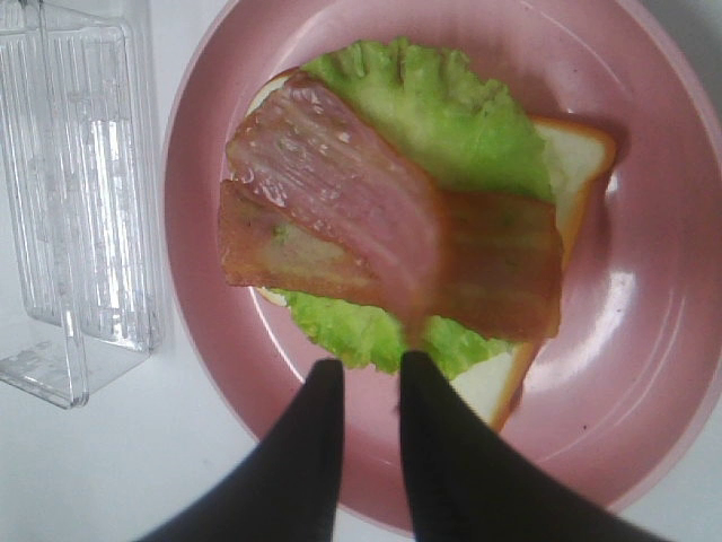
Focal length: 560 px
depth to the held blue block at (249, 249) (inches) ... Not in the image.
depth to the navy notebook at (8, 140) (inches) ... No navy notebook in this image.
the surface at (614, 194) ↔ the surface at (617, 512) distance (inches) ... 3.7
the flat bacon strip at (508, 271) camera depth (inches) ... 6.5
